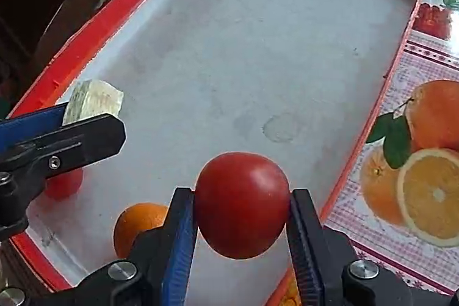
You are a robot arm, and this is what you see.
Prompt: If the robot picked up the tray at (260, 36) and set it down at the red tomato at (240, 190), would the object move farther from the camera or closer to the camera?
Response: closer

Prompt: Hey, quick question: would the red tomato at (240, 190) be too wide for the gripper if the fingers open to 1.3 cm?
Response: yes

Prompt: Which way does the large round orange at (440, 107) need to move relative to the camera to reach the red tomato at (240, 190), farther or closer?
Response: closer

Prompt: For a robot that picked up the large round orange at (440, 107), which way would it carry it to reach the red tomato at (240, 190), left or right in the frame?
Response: left

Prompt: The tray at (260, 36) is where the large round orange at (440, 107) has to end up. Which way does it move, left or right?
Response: left

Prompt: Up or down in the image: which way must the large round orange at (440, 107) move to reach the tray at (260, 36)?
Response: up

